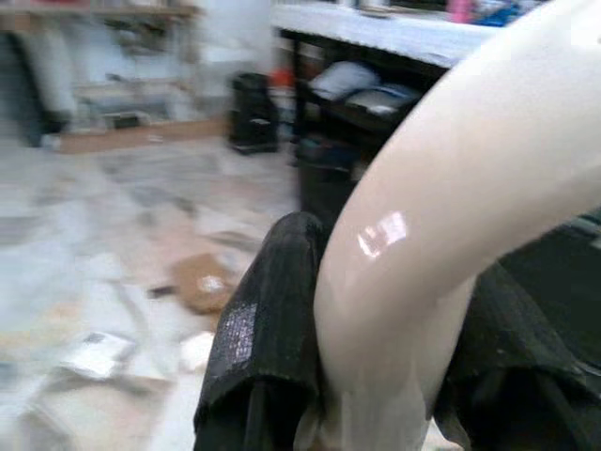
Prompt: Depth-wise, pixel 467,342 or pixel 92,385: which comes first?
Response: pixel 467,342

Prompt: Who's farther from the camera here, pixel 8,433 or pixel 385,420?
Response: pixel 8,433

Prompt: From the camera, how far is pixel 326,369? Report lengths in mm. Digits only.
Response: 59

Prompt: I'd like the distance from the camera to pixel 413,410. Report lengths in mm. Digits only.
Response: 63

Prompt: Tell me the distance between the camera and pixel 23,372. Report lengths in mm. Digits only.
Response: 912

